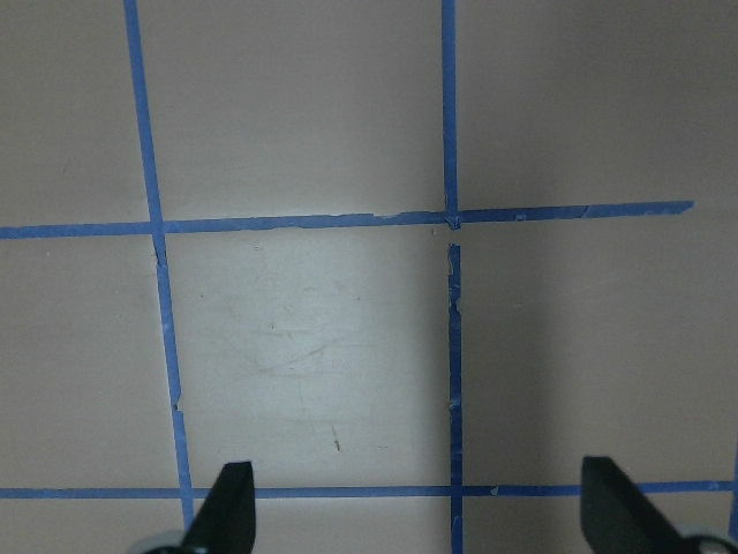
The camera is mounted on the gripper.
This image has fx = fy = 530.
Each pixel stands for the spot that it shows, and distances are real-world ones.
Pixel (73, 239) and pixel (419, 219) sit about 0.287m from each other.
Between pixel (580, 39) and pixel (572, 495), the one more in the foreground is pixel (580, 39).
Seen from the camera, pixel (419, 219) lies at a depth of 0.428m.
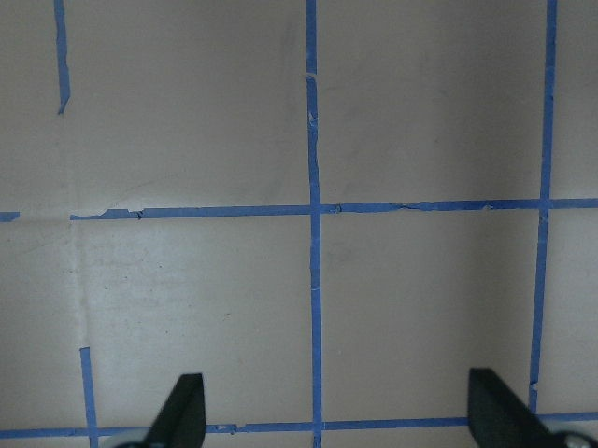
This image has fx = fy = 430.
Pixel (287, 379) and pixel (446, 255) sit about 0.215m from each other.
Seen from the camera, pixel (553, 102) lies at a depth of 0.435m.
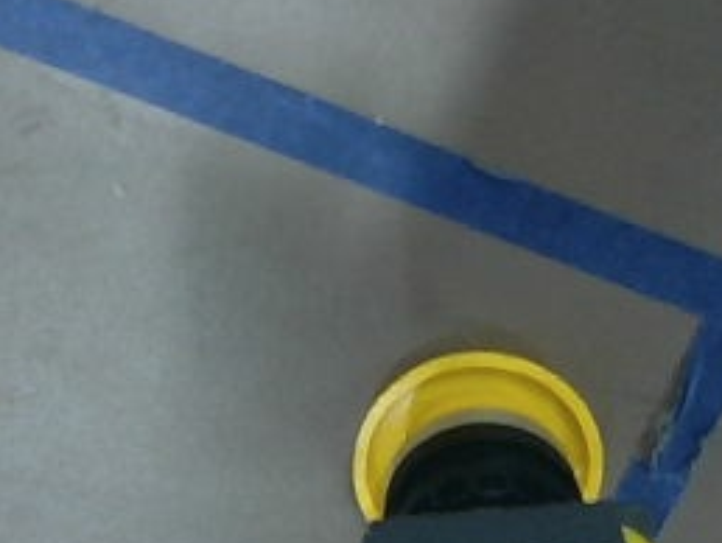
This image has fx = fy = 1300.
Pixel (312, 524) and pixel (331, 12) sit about 0.084m from each other.
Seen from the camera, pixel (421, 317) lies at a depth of 0.200m.
